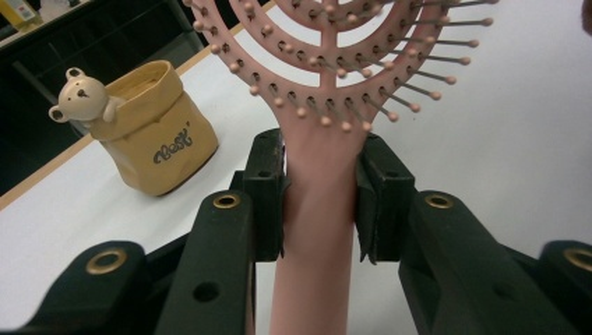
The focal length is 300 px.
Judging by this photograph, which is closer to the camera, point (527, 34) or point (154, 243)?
point (154, 243)

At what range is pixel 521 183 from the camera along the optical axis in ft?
0.51

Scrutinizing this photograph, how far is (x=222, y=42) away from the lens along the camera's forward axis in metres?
0.08

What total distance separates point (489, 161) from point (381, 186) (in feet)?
0.41

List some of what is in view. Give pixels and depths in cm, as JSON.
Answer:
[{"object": "pink paddle hairbrush", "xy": [328, 84], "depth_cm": 8.9}]

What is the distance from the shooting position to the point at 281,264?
0.315 ft

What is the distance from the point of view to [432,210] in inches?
2.84

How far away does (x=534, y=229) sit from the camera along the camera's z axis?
0.14m

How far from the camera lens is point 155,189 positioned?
23.8cm

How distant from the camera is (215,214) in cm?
7.2

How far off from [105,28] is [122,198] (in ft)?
5.31

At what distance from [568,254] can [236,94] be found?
314 millimetres

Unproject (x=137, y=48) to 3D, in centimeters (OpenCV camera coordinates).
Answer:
(-84.5, -63.7, 160.3)

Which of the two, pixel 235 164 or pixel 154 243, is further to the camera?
pixel 235 164

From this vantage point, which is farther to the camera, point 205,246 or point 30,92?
point 30,92

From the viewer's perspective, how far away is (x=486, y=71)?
0.731 ft

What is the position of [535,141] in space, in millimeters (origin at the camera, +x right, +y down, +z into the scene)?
(134, -15, 169)

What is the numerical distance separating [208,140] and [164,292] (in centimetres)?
19.8
